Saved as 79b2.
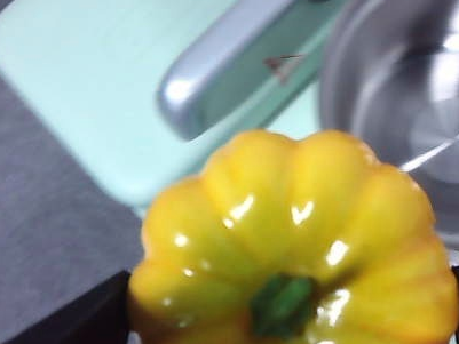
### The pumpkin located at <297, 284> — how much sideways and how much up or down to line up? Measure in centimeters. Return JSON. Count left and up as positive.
{"left_cm": 0.0, "up_cm": 1.4}

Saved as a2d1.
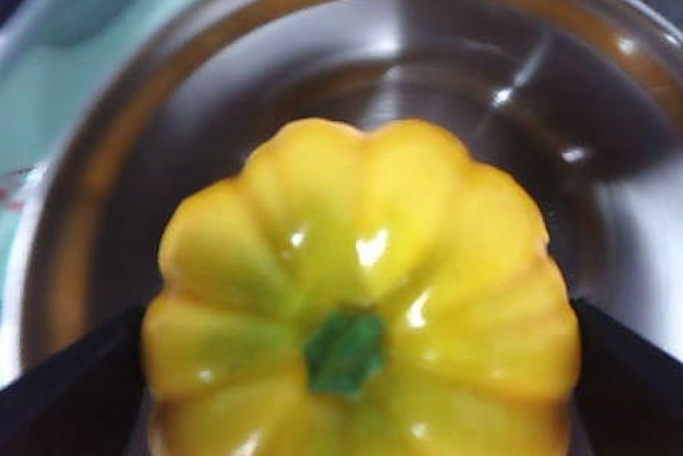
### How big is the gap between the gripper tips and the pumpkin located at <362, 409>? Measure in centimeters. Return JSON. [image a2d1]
{"estimate_cm": 2.9}

